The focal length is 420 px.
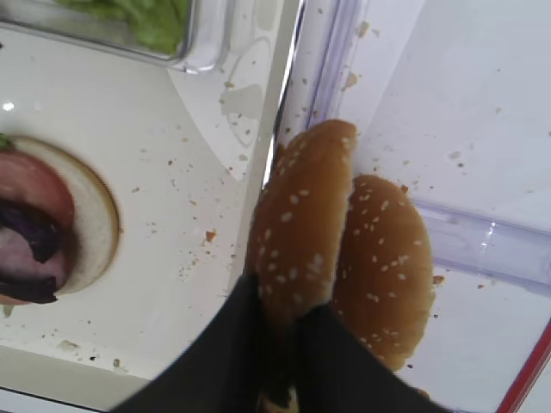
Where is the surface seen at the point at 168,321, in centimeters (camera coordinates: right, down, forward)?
(-7.0, 8.1, 26.8)

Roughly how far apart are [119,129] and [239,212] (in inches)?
3.05

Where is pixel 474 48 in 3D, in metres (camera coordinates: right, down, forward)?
(0.091, -0.067, 0.195)

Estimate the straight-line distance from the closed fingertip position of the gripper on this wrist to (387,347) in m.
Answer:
0.07

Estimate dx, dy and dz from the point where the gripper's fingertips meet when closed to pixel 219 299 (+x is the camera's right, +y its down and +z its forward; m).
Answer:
(-0.035, 0.033, 0.140)

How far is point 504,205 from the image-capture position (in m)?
0.22

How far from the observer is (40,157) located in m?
0.22

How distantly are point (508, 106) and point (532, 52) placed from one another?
0.03 meters

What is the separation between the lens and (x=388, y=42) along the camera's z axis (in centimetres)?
19.7

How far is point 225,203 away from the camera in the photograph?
0.767 feet

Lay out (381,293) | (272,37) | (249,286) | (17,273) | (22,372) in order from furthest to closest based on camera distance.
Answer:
1. (22,372)
2. (17,273)
3. (272,37)
4. (381,293)
5. (249,286)

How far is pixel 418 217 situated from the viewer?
0.16m

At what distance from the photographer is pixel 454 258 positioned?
0.24 meters

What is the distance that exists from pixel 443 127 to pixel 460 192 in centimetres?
3.7

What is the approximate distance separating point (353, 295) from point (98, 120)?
15.6cm

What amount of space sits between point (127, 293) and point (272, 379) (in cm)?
19.1

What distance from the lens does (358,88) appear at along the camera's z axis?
0.677 feet

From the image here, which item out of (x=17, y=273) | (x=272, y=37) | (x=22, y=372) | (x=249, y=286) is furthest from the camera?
(x=22, y=372)

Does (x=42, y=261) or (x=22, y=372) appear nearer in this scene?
(x=42, y=261)

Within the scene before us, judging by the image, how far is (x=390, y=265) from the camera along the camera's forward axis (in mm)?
156

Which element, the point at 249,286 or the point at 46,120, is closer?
the point at 249,286

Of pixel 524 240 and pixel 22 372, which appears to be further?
pixel 22 372

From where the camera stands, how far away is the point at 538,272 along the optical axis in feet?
0.77

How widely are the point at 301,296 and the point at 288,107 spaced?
0.451 ft

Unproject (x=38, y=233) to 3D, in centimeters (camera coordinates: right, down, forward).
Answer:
(-11.7, 2.0, 20.6)

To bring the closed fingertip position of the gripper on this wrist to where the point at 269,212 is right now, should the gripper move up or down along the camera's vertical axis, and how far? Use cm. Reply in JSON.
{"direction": "up", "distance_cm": 2.8}

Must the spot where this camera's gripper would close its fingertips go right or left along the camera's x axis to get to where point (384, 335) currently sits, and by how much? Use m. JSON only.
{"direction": "right", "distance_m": 0.041}
